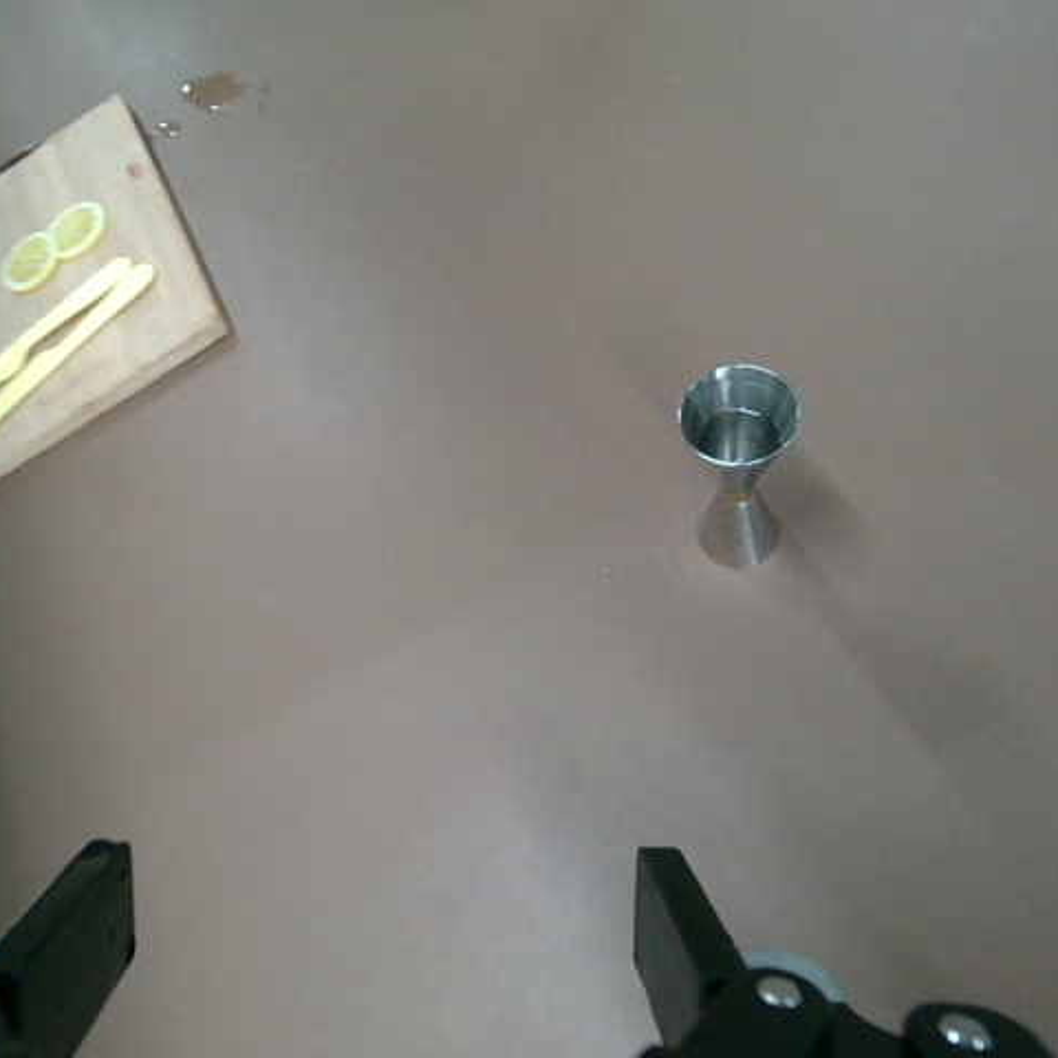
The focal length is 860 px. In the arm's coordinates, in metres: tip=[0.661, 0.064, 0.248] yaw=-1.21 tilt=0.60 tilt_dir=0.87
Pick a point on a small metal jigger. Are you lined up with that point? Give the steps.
Small metal jigger: at (739, 413)
Where the gripper would land if lowered vertically: (606, 894)
Gap right in the image ~ 0.089 m
Gap up in the image ~ 0.187 m
Image right, in the arm's axes = (cos(yaw), sin(yaw)) = (cos(-1.21), sin(-1.21)) = (0.353, -0.936)
Image up, in the arm's axes = (-sin(yaw), cos(yaw)) = (0.936, 0.353)
Move = gap right * image right + gap up * image up = 0.089 * (0.353, -0.936) + 0.187 * (0.936, 0.353) = (0.206, -0.017) m
Target = tip + move = (0.661, 0.064) + (0.206, -0.017) = (0.867, 0.047) m
Length of the move = sqrt(0.206**2 + (-0.017)**2) = 0.207 m
Lined up (within 0.02 m)? 0.207 >= 0.02, so no
